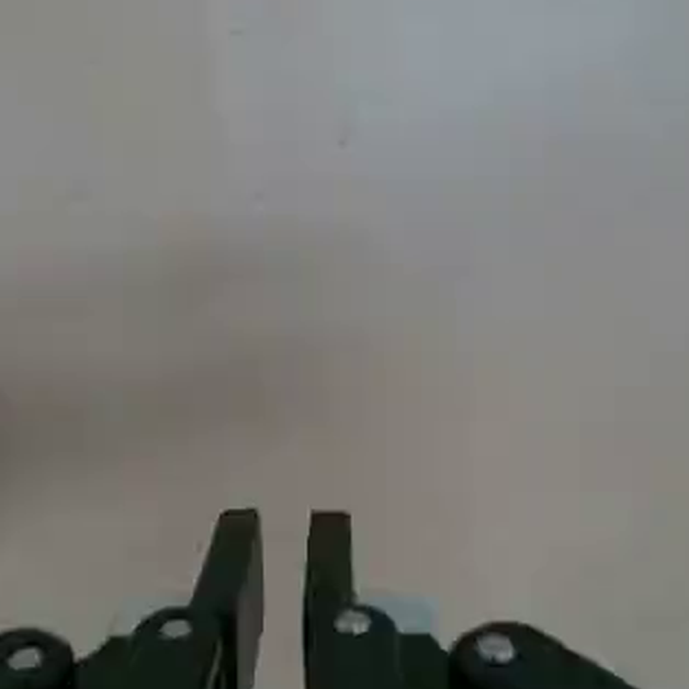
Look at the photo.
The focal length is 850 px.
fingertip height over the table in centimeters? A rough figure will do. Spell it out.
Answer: Forty-four centimetres.
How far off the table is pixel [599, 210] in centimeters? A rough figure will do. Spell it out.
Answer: Zero centimetres.
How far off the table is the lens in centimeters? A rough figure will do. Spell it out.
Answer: Fifty-eight centimetres.
